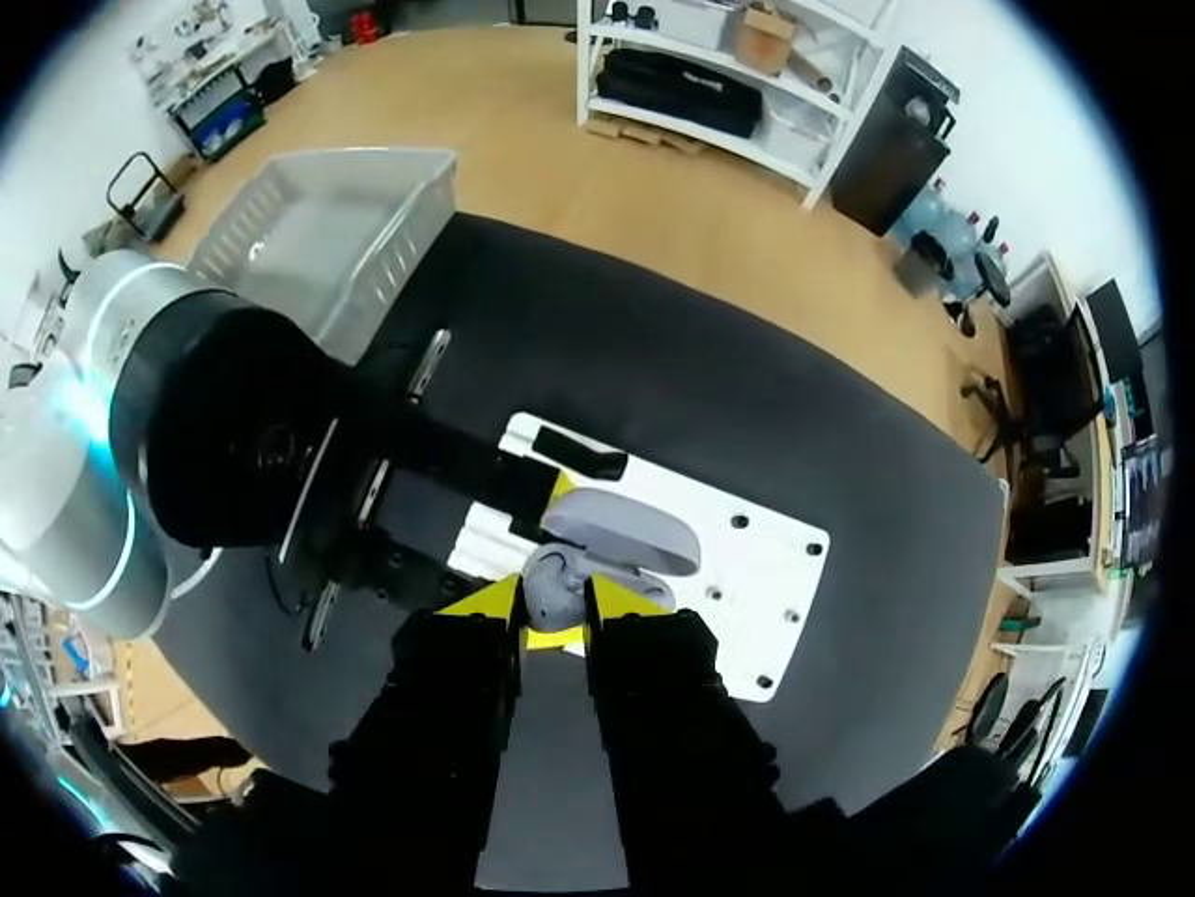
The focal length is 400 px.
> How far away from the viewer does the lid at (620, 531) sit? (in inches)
It's roughly 4.3 in from the lens.
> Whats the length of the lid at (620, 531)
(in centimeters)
Approximately 4.7 cm.
